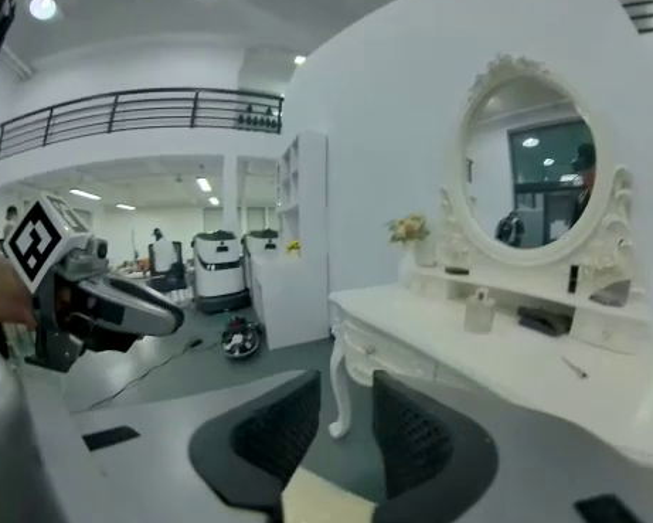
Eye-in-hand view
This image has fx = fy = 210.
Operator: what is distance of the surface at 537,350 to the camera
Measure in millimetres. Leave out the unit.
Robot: 288
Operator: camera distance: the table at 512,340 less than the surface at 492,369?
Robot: no
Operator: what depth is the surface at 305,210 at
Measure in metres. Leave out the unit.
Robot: 1.798
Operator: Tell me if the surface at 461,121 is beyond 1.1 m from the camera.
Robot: no
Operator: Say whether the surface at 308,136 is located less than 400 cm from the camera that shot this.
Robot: yes
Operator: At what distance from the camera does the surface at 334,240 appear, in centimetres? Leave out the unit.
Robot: 173.1
